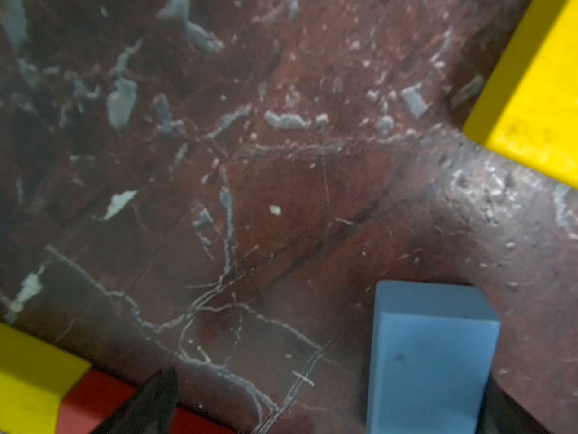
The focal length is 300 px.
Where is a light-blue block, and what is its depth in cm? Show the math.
Location: (435, 321)
Edges: (369, 379), (484, 387)
Apparent span = sqrt((484 - 369)**2 + (387 - 379)**2) = 115 px
Real span ~ 3.0 cm
Depth = focal length * real span / apparent span = 300 * 3.0 / 115 = 7.8 cm
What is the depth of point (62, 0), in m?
0.072
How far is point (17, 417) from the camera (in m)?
0.105
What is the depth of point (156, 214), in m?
0.089
